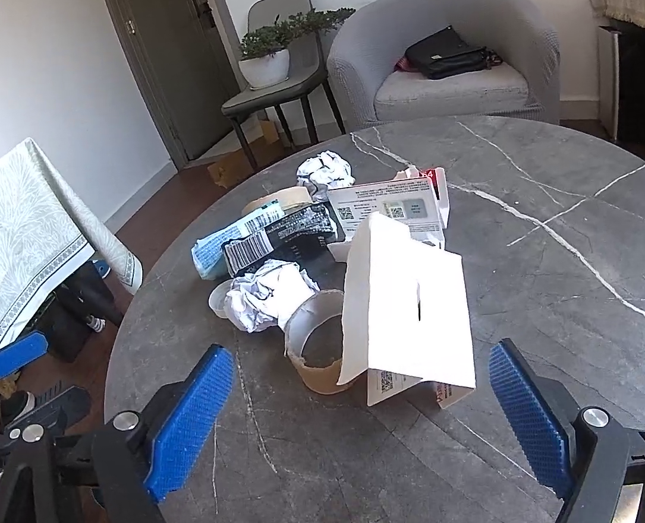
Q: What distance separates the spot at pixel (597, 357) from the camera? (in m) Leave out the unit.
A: 0.14
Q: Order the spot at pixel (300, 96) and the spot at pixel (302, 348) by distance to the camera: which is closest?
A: spot at pixel (302, 348)
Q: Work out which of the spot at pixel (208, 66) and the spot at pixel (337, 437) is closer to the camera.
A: spot at pixel (337, 437)
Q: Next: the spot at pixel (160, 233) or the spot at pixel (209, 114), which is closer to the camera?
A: spot at pixel (160, 233)
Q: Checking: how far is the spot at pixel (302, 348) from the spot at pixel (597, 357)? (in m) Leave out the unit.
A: 0.16
